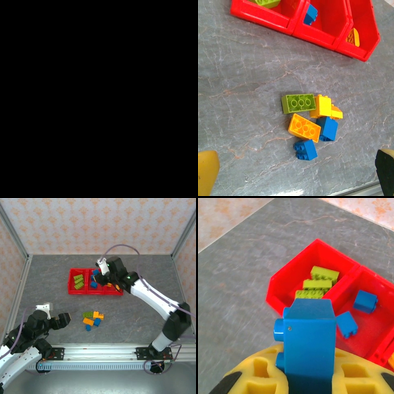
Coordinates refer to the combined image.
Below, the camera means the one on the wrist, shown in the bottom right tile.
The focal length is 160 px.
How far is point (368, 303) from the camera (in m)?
0.321
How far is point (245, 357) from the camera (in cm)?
33.7
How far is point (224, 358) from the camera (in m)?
0.342
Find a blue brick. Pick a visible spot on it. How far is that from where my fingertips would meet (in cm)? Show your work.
Where the fingertips would meet: pixel (311, 354), depth ≈ 9.3 cm
Blue brick: pixel (309, 336), depth ≈ 6.1 cm
Forward = object depth - fingertip depth = 6.1 - 9.3 = -3.2 cm
Right of the fingertips ≈ -0.1 cm
Down from the fingertips ≈ -1.9 cm
Straight-line distance = √(forward² + right² + down²) = √((-3.2)² + (-0.1)² + (-1.9)²) = 3.7 cm
